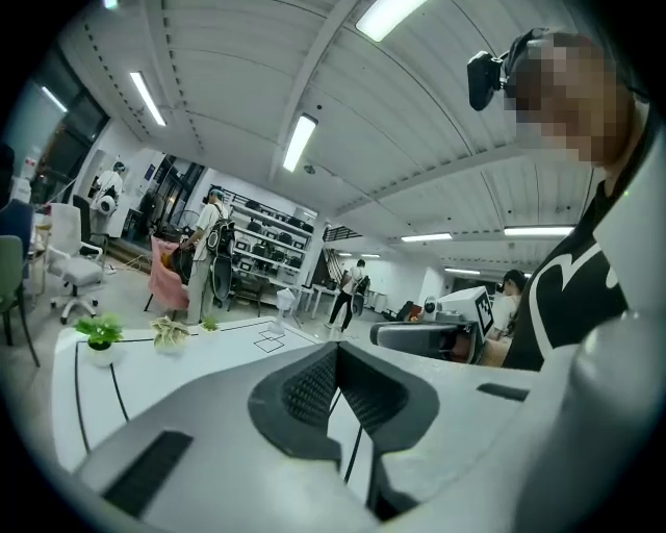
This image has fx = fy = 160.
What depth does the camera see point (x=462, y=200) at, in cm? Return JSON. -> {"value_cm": 217.1}
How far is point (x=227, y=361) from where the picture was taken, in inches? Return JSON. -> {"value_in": 12.9}
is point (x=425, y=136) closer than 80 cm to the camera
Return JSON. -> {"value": false}
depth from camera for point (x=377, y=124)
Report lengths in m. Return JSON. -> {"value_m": 1.504}
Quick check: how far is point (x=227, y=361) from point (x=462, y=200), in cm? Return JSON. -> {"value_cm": 339.4}
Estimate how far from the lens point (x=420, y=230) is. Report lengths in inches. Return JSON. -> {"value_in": 152.7}
